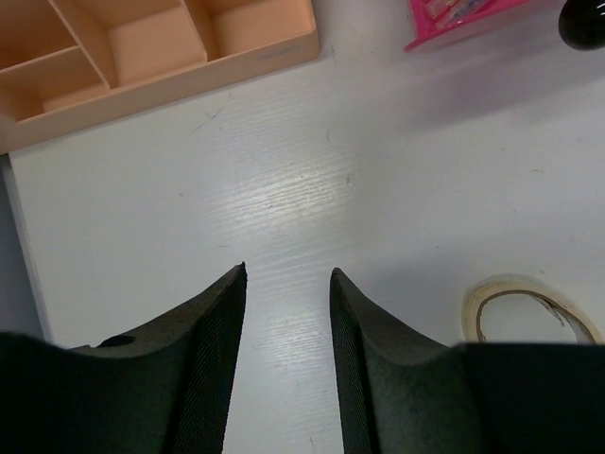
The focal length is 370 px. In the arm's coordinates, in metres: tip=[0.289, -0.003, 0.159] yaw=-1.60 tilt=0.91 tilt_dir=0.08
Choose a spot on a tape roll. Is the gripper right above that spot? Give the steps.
Tape roll: pixel (496, 288)
Where the gripper would land: (320, 256)
Gap right in the picture ≈ 0.136 m
Gap up in the picture ≈ -0.022 m
Picture right, in the arm's axes = (cos(yaw), sin(yaw)) = (cos(-1.60), sin(-1.60)) = (-0.029, -1.000)
Picture up, in the arm's axes = (-sin(yaw), cos(yaw)) = (1.000, -0.029)
Move = gap right × picture right + gap up × picture up = 0.136 × (-0.029, -1.000) + (-0.022) × (1.000, -0.029) = (-0.026, -0.135) m
New position = tip + move = (0.289, -0.003) + (-0.026, -0.135) = (0.263, -0.138) m
Distance to move = √((-0.026)² + (-0.135)²) = 0.137 m
Lined up (within 0.02 m)? 0.137 ≥ 0.02, so no
